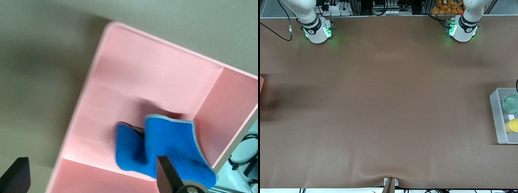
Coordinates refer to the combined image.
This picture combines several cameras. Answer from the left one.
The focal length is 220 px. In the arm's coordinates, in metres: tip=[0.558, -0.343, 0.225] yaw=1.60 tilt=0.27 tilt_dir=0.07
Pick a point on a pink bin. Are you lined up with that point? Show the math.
Pink bin: at (151, 69)
Spot straight below the gripper: (98, 65)
Error right in the picture ≈ 0.093 m
Error up in the picture ≈ -0.010 m
Picture right, in the arm's axes = (cos(yaw), sin(yaw)) = (cos(1.60), sin(1.60)) = (-0.029, 1.000)
Picture up, in the arm's axes = (-sin(yaw), cos(yaw)) = (-1.000, -0.029)
Move = error right · picture right + error up · picture up = 0.093 · (-0.029, 1.000) + (-0.010) · (-1.000, -0.029) = (0.007, 0.093) m
Target = tip + move = (0.558, -0.343) + (0.007, 0.093) = (0.565, -0.250) m
Distance to move = √(0.007² + 0.093²) = 0.093 m
Lined up (within 0.02 m)? 0.093 ≥ 0.02, so no
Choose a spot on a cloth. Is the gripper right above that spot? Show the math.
Cloth: at (168, 147)
Spot straight below the gripper: (98, 65)
Error right in the picture ≈ 0.109 m
Error up in the picture ≈ -0.109 m
Picture right, in the arm's axes = (cos(yaw), sin(yaw)) = (cos(1.60), sin(1.60)) = (-0.029, 1.000)
Picture up, in the arm's axes = (-sin(yaw), cos(yaw)) = (-1.000, -0.029)
Move = error right · picture right + error up · picture up = 0.109 · (-0.029, 1.000) + (-0.109) · (-1.000, -0.029) = (0.106, 0.112) m
Target = tip + move = (0.558, -0.343) + (0.106, 0.112) = (0.664, -0.231) m
Distance to move = √(0.106² + 0.112²) = 0.154 m
Lined up (within 0.02 m)? 0.154 ≥ 0.02, so no
